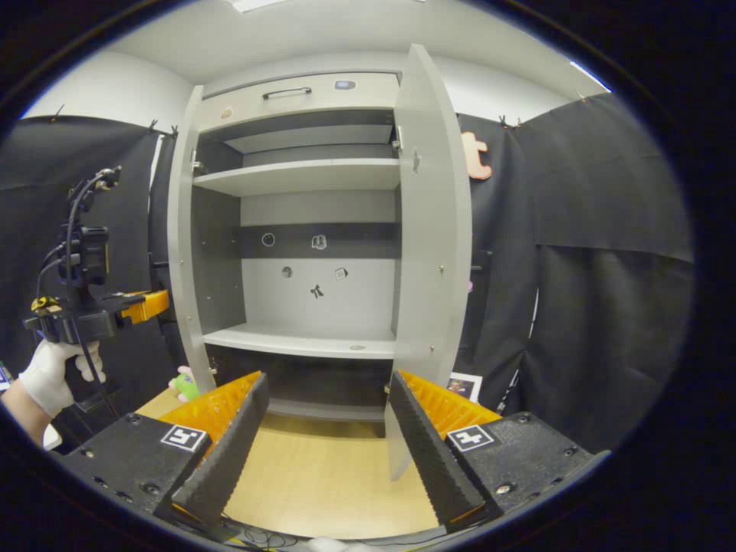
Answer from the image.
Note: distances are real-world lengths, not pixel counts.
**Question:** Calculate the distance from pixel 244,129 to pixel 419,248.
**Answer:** ~535 millimetres

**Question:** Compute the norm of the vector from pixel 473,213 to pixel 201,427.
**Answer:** ~1122 millimetres

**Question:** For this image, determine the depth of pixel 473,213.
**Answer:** ~978 millimetres

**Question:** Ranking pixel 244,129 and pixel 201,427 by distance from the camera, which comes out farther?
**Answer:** pixel 244,129

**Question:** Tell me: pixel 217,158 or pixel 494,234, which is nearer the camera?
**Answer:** pixel 217,158

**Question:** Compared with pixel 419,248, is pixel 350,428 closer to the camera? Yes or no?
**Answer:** no

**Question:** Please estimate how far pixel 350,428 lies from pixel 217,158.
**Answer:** ~1061 millimetres

